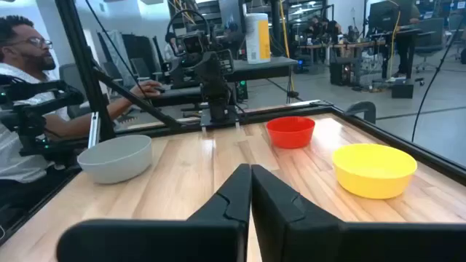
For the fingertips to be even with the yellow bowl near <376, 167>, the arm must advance 27.1 cm.
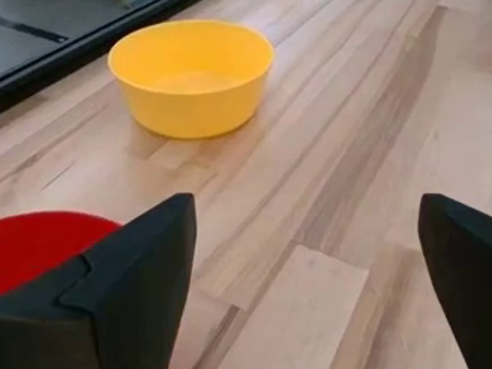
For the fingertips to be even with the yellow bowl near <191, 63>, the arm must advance 31.9 cm.
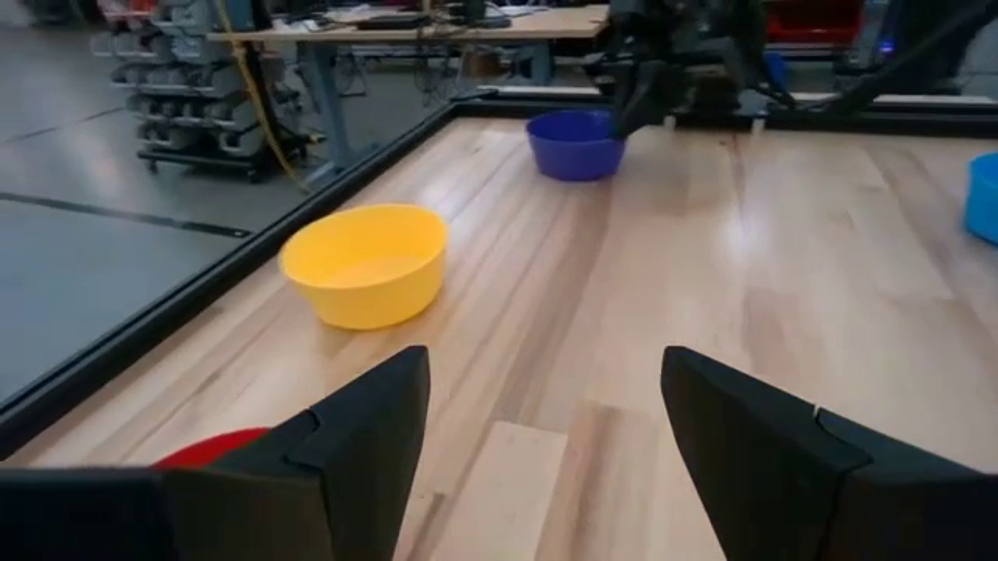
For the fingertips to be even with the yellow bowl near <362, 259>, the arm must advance 30.8 cm.
